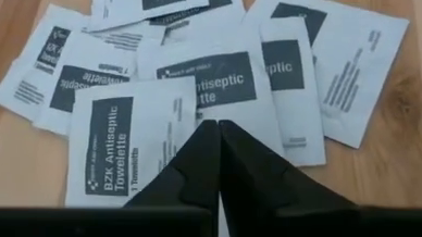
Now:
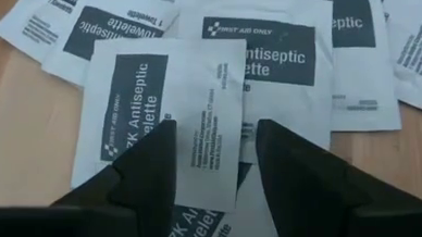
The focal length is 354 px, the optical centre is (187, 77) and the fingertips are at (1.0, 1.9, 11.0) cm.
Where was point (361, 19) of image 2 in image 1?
[291, 63]
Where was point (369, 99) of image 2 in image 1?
[299, 137]
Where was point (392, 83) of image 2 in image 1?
[319, 121]
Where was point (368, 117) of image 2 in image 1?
[297, 154]
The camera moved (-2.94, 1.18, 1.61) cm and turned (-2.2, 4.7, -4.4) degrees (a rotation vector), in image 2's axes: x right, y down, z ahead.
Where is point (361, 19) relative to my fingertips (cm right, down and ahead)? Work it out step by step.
Match in image 1: (291, 63)
Lens distortion: small
Corrected for the turn = (291, 63) rotated by (2.2, -4.7, 4.4) degrees = (262, 57)
Shift in x = 262 − 361 = -99 px
Pixels from centre = 262 − 187 = 75 px
Depth = (focal length × move right − pixels from centre × move ahead) / shift = (354 × (-2.94) − 75 × 1.61) / (-99) = (-1040.76 − 120.75) / (-99) = -1161.51 / (-99) = 11.7 cm
Right of the camera = (x − centre x) × depth / focal length = (361 − 187) × 11.7 / 354 = 5.8 cm
Down from the camera = (y − centre y) × depth / focal length = (19 − 77) × 11.7 / 354 = -1.9 cm
Offset = (right, down, depth) − fingertips = (5.8, -1.9, 11.7) − (1.0, 1.9, 11.0) = (4.8, -3.8, 0.7) cm
Would closing now pinch that exact spot? no
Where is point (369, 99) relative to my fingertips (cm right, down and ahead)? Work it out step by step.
Match in image 1: (299, 137)
Lens distortion: small
Corrected for the turn = (299, 137) rotated by (2.2, -4.7, 4.4) degrees = (263, 129)
Shift in x = 263 − 369 = -106 px
Pixels from centre = 263 − 187 = 76 px
Depth = (focal length × move right − pixels from centre × move ahead) / shift = (354 × (-2.94) − 76 × 1.61) / (-106) = (-1040.76 − 122.36) / (-106) = -1163.12 / (-106) = 11.0 cm
Right of the camera = (x − centre x) × depth / focal length = (369 − 187) × 11.0 / 354 = 5.7 cm
Down from the camera = (y − centre y) × depth / focal length = (99 − 77) × 11.0 / 354 = 0.7 cm
Offset = (right, down, depth) − fingertips = (5.7, 0.7, 11.0) − (1.0, 1.9, 11.0) = (4.7, -1.2, 0.0) cm
Would closing now pinch that exact spot? maybe
